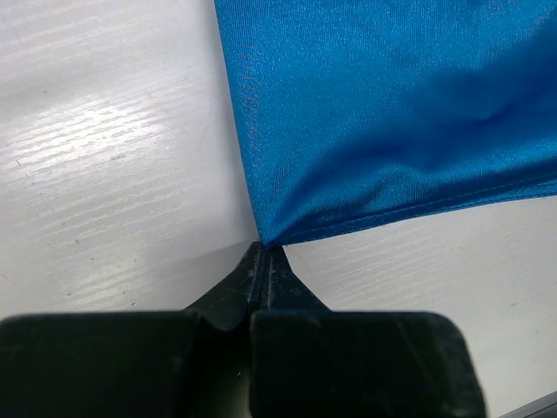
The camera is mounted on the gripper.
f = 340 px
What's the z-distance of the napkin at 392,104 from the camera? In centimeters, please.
14.2 cm.
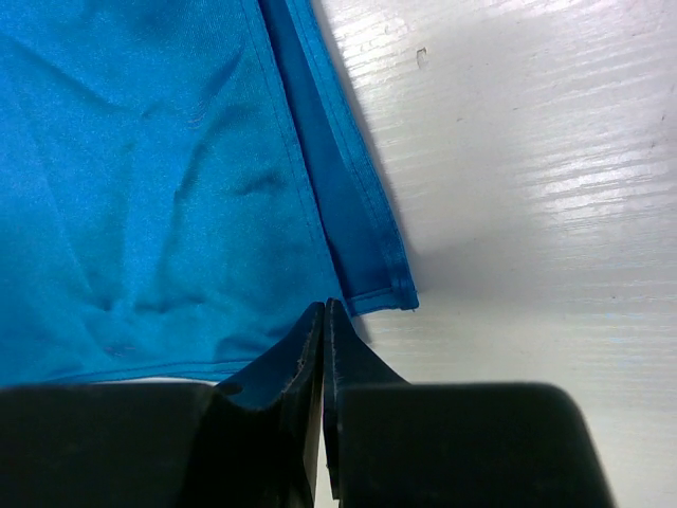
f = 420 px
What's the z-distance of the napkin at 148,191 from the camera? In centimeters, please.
17.7 cm.
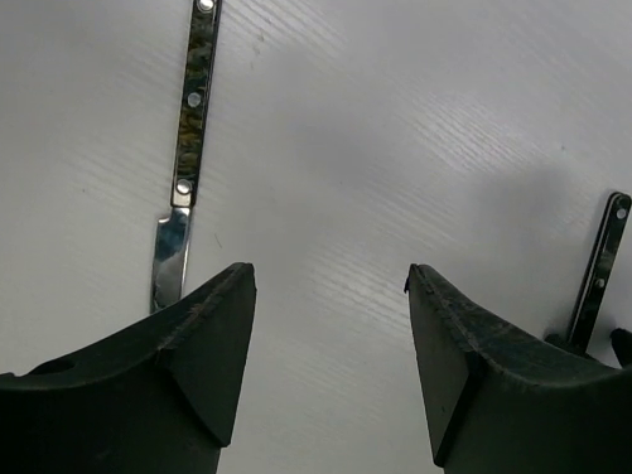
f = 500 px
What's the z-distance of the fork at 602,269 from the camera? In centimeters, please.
30.0 cm.
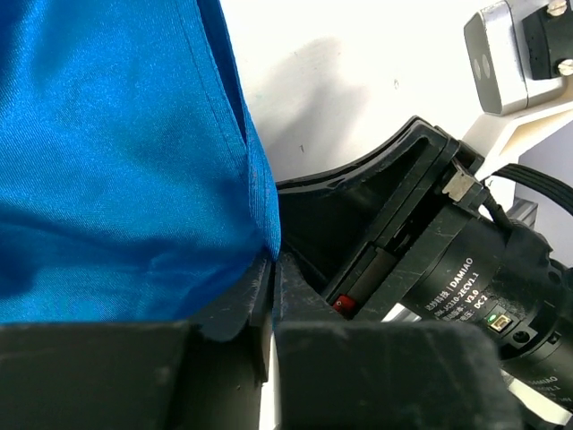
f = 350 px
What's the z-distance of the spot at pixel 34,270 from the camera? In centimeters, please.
15.8 cm.
